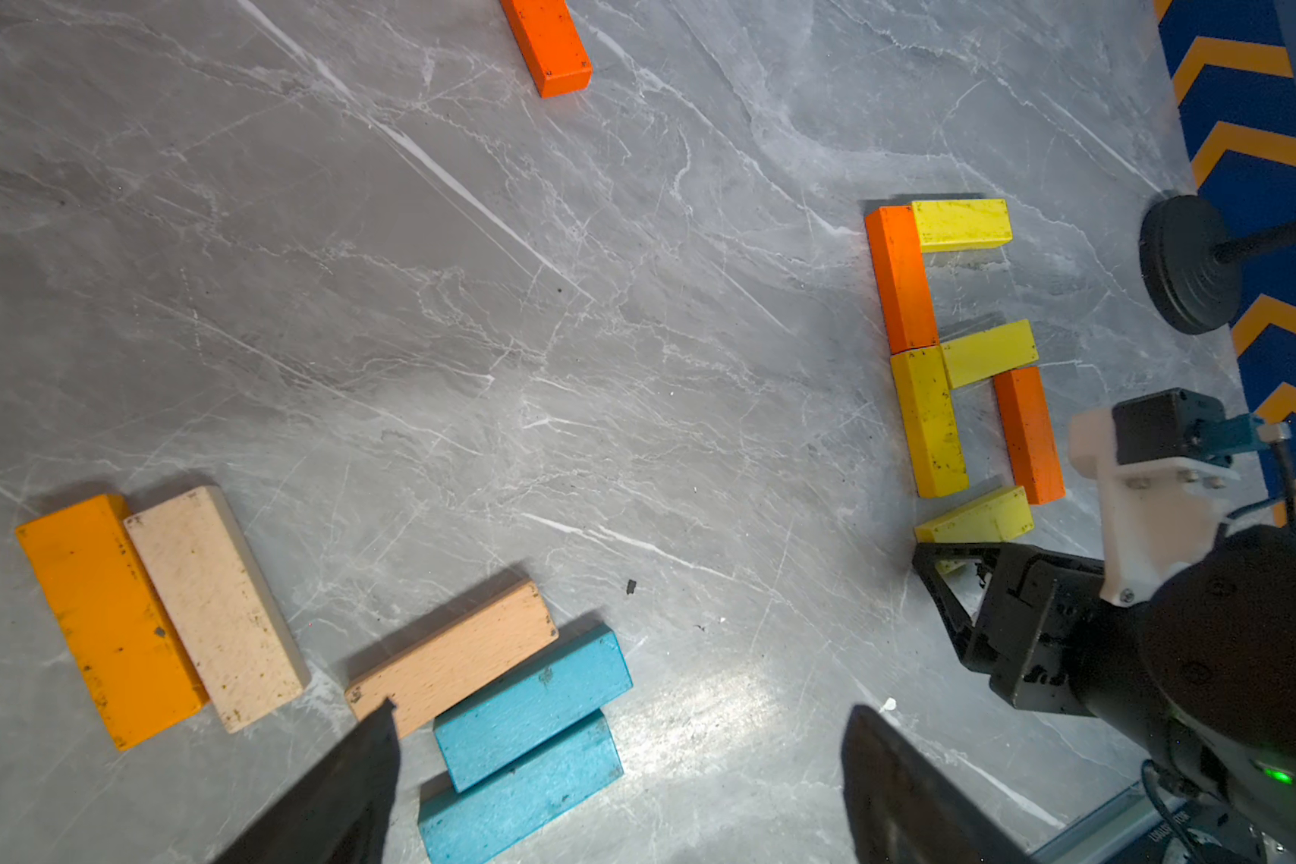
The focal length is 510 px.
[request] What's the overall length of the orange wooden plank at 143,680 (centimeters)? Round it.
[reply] Around 9 cm
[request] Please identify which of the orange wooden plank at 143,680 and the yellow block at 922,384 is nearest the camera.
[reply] The orange wooden plank
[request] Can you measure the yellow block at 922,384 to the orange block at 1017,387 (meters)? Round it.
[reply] Around 0.09 m
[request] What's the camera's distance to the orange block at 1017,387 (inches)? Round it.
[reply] Around 14 in
